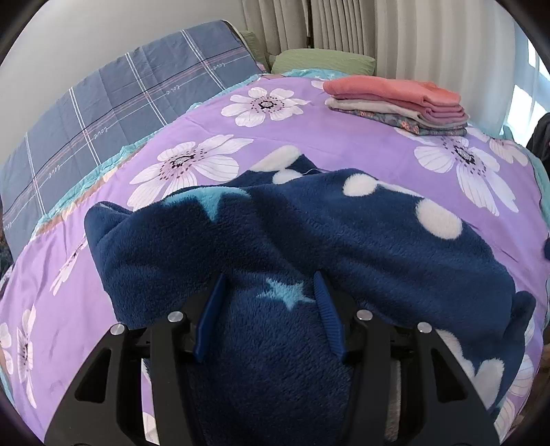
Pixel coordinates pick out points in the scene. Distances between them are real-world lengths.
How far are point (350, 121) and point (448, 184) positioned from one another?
224 mm

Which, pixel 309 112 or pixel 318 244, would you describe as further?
pixel 309 112

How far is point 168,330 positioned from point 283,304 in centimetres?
5.6

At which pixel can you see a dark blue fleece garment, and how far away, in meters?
(343,240), 0.114 meters

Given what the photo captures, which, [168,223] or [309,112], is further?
[309,112]

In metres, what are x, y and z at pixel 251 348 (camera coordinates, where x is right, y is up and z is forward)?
(-0.009, -0.056, 0.081)

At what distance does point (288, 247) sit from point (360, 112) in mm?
385

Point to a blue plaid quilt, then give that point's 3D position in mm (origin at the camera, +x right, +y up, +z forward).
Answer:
(120,102), at (-621, 493, 593)

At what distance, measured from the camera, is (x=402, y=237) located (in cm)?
10.9

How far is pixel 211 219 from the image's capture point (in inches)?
4.61

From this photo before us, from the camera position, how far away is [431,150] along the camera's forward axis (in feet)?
0.748

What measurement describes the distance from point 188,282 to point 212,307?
3.0cm

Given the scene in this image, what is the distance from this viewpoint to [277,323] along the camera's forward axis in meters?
0.090

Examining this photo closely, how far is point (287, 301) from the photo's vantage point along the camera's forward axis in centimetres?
10.1

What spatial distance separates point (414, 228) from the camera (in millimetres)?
109

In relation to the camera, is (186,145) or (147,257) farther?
(186,145)

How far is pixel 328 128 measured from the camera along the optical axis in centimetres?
33.5

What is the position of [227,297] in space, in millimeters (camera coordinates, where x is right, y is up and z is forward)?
(-23, -39, 103)

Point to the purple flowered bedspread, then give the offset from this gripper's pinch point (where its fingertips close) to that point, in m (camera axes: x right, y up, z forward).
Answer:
(309,137), offset (0.060, 0.171, 0.184)

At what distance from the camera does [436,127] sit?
0.245m
